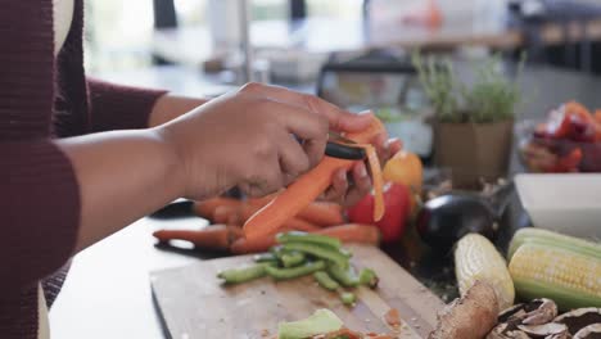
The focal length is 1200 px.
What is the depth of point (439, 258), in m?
1.39
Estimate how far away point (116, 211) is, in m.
0.98
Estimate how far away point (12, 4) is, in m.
0.97
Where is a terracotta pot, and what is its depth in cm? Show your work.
Location: (473, 150)
Edge pixels: (434, 153), (510, 149)
Apparent span = √((510 - 434)² + (153 - 149)²) = 76 px
Physical span ≈ 10.4 cm
Distance = focal length · physical span / apparent span = 1200 · 10.4 / 76 = 164.2 cm
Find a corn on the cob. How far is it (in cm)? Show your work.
Location: (483, 267)
Edge pixels: (460, 240), (513, 303)
Apparent span = √((513 - 460)² + (303 - 240)²) = 82 px
Physical span ≈ 8.5 cm
Distance = focal length · physical span / apparent span = 1200 · 8.5 / 82 = 124.4 cm
